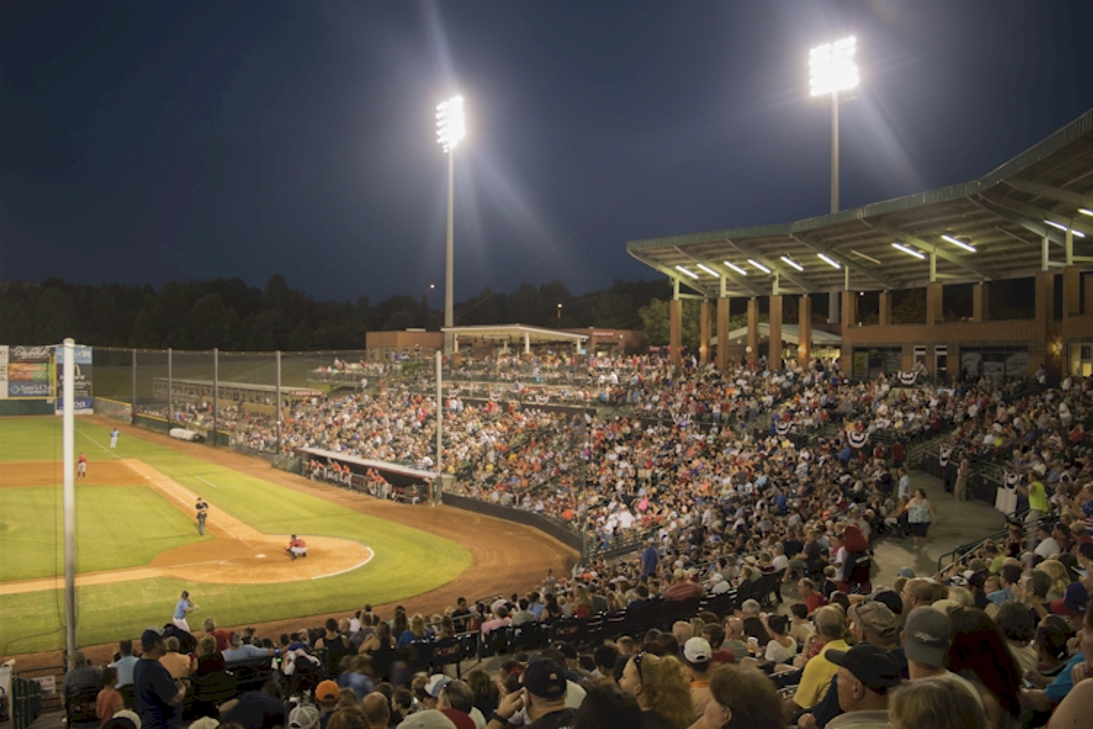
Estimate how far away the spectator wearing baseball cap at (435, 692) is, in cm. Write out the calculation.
Edge pixels: (445, 674), (427, 706)
True size ≈ 32.6 cm
Size in the image = √((445 - 427)² + (706 - 674)²) = 37 px
Focal length ≈ 790 px
Distance from the camera = focal length · true size / size in the image = 790 · 32.6 / 37 = 696.1 cm
